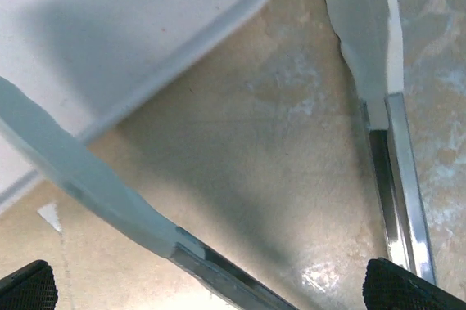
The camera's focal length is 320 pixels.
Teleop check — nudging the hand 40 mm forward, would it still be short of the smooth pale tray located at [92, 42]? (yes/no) yes
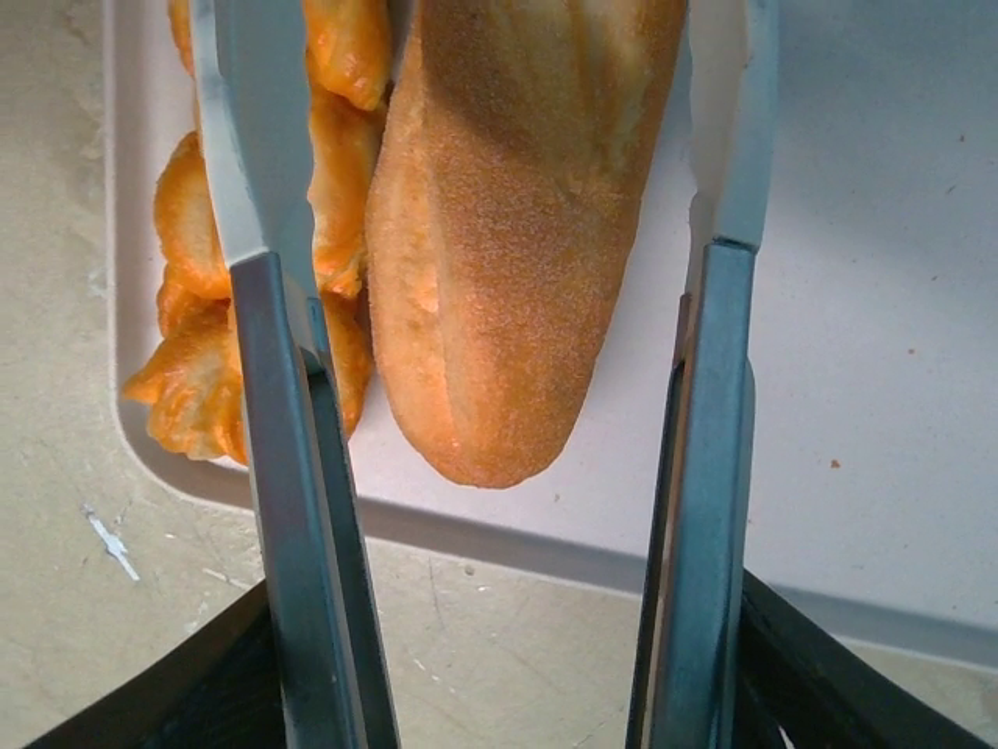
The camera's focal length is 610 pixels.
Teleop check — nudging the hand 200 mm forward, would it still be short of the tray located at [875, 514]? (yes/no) no
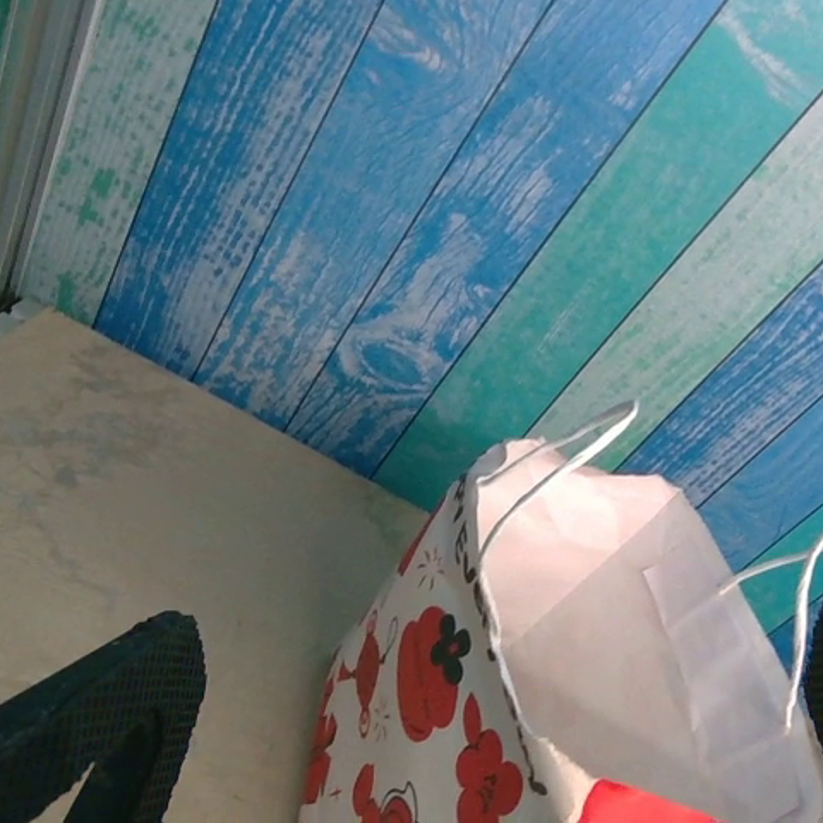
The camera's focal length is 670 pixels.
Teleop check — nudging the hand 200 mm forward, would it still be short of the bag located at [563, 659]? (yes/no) yes
